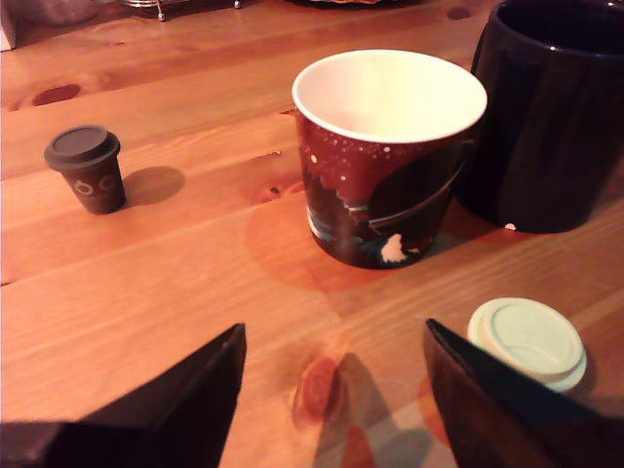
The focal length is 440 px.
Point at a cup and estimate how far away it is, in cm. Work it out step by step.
Location: (386, 117)
Edges: (328, 253), (406, 52)
Size in the image = sqrt((406 - 328)^2 + (253 - 52)^2) = 216 px
Actual size: about 10.6 cm
Distance = focal length * actual size / size in the image = 440 * 10.6 / 216 = 21.6 cm
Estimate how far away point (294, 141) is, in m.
0.307
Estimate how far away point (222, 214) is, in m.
0.252
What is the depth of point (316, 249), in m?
0.232
